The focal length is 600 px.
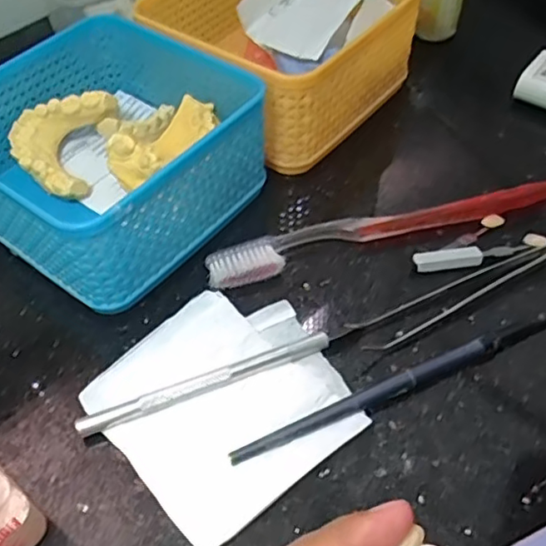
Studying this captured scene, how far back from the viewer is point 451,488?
0.237m

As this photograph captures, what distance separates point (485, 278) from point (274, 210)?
0.396ft

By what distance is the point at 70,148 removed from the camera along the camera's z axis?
0.352 meters

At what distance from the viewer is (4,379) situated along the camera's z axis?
0.882ft

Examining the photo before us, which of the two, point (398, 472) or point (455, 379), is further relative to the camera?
point (455, 379)

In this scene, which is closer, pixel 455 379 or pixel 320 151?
pixel 455 379

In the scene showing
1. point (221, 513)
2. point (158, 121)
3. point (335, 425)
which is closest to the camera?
point (221, 513)

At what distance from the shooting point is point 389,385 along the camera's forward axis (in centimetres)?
25.8

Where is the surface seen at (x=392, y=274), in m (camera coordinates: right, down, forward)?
(0.060, 0.001, 0.307)

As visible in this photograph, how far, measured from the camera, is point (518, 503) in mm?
234

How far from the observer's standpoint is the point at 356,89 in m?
0.349

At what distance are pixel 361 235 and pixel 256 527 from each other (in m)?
0.156

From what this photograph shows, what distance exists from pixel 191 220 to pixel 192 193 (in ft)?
0.053

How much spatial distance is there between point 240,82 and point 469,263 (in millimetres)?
147

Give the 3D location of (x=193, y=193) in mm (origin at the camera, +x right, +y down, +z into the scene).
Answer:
(-38, -38, 287)

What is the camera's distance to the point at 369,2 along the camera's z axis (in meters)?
0.360

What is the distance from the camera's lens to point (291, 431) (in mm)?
246

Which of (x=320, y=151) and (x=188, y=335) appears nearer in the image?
(x=188, y=335)

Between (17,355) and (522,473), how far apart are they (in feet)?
0.740

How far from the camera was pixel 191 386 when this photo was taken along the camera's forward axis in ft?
0.844

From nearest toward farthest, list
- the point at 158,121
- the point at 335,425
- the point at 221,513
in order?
the point at 221,513
the point at 335,425
the point at 158,121

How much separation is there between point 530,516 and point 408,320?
0.096 meters

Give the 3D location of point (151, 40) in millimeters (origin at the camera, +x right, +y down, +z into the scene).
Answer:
(-68, -129, 337)
